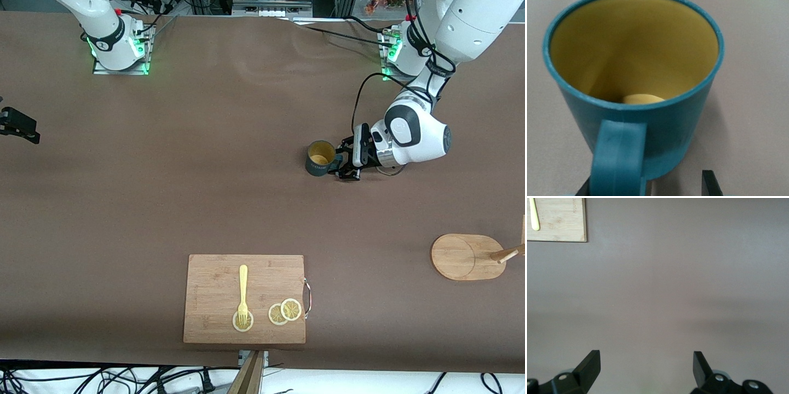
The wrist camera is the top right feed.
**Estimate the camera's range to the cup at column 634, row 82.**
The photo places the cup at column 634, row 82 at a depth of 18.5 centimetres.

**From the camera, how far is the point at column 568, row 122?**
The distance from the camera to the point at column 568, row 122 is 18.6 centimetres.

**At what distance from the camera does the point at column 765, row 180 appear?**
The distance between the lens and the point at column 765, row 180 is 16.4 centimetres.

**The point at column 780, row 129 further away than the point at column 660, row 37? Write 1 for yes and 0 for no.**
1

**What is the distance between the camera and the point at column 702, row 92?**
The distance between the camera and the point at column 702, row 92 comes out to 9.8 centimetres.

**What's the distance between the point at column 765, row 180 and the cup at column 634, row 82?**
The vector from the point at column 765, row 180 to the cup at column 634, row 82 has a length of 12.0 centimetres.

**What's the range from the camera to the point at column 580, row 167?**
The camera is separated from the point at column 580, row 167 by 16.5 centimetres.

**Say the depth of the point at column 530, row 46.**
In this image, the depth of the point at column 530, row 46 is roughly 23.7 centimetres.

